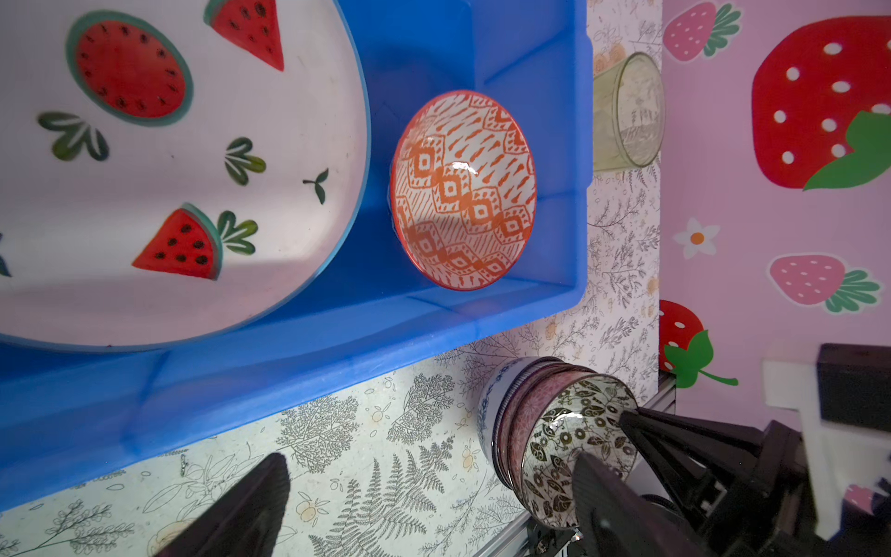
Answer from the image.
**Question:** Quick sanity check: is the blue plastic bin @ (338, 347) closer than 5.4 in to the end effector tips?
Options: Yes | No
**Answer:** Yes

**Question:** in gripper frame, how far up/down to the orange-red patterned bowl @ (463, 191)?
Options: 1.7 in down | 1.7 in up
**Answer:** 1.7 in up

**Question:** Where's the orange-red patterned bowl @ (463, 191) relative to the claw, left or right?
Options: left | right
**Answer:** right

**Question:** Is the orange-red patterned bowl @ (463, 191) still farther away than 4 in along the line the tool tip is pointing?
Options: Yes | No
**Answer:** Yes

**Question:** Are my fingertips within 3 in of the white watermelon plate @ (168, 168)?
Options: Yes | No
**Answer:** No

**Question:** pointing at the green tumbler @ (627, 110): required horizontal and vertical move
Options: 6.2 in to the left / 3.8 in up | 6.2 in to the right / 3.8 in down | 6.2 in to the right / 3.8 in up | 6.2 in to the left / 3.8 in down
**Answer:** 6.2 in to the right / 3.8 in up

